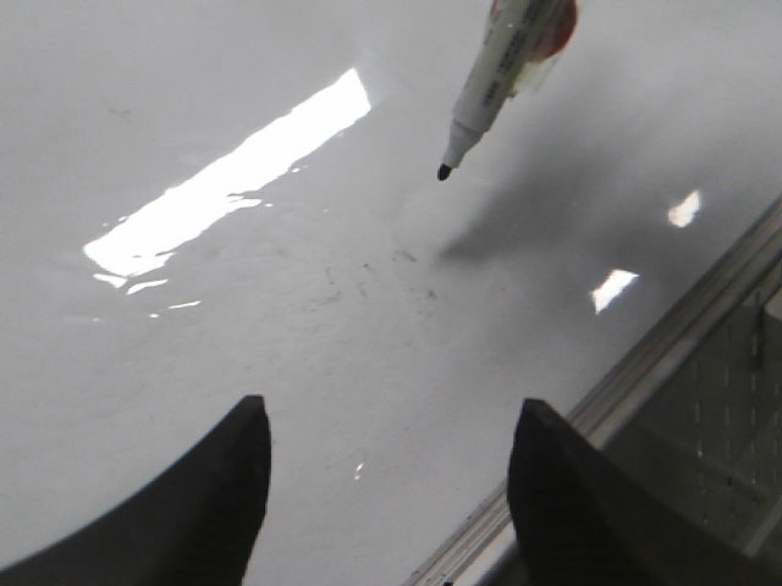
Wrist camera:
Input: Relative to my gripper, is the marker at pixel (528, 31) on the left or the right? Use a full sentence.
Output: Relative to the end effector, the marker at pixel (528, 31) falls on the right.
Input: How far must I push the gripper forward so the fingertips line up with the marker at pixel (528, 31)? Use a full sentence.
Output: Looking down the gripper's axis, the fingertips are behind the marker at pixel (528, 31) by 4.3 inches.
